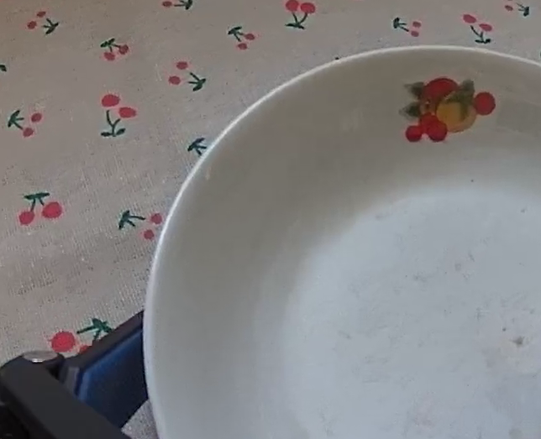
Question: Which is nearer to us in this shot, the point at (345,266) or the point at (205,115)?
A: the point at (205,115)
B: the point at (345,266)
Answer: B: the point at (345,266)

Question: Which is farther from the spot the photo was taken from, the point at (471,101) or the point at (317,19)?
A: the point at (471,101)
B: the point at (317,19)
Answer: B: the point at (317,19)

Question: Let me check the distance from the point at (345,266) to the point at (317,19).
A: 6 centimeters
B: 11 centimeters
Answer: B: 11 centimeters

Question: Tell me how far into the scene the point at (417,227) sits, measured from the camera.
A: 9 centimeters
B: 18 centimeters
Answer: B: 18 centimeters

Question: Looking at this photo, what's the depth of the point at (186,77)?
A: 46 centimeters
B: 21 centimeters
Answer: B: 21 centimeters

Question: What's the as-the-crow-flies distance from the point at (471,101) to the point at (29,124)?
A: 31 centimeters
B: 15 centimeters
Answer: B: 15 centimeters

Question: What's the camera's distance to the point at (29,124)?
A: 9 centimeters
B: 4 centimeters
C: 20 centimeters
Answer: C: 20 centimeters

